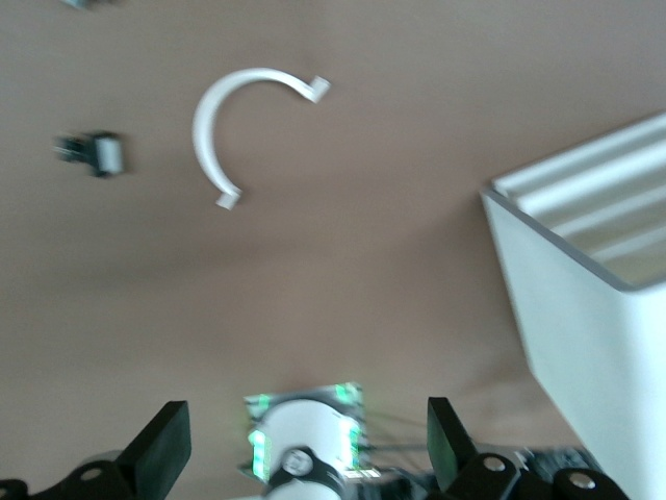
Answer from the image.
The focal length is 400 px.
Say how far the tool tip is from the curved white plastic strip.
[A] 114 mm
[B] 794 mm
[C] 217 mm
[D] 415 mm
D
